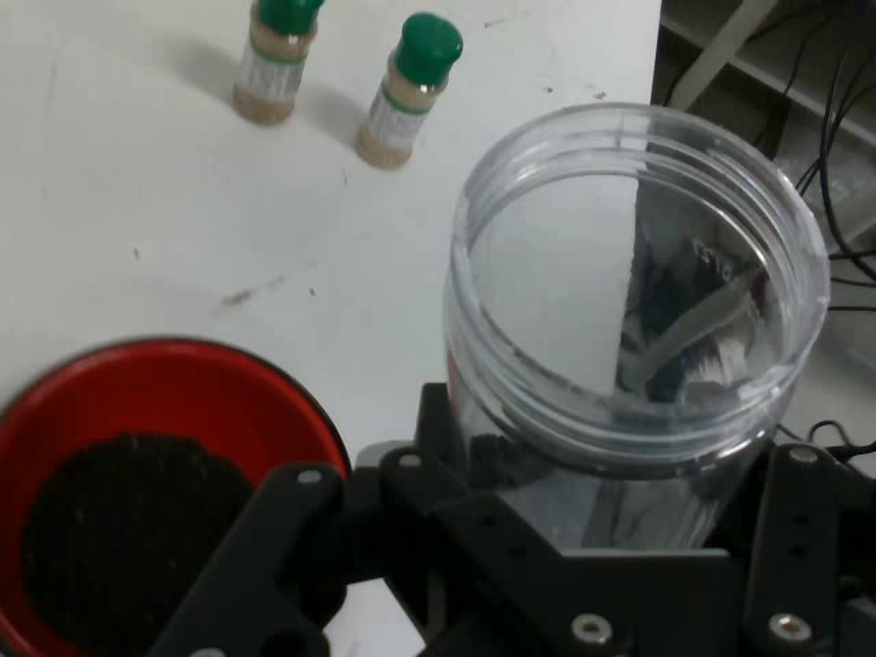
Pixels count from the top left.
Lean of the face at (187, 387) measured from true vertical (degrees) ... 20 deg
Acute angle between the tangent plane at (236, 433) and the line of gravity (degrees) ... 31 deg
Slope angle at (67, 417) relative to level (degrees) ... 68 deg
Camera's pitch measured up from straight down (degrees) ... 35 deg
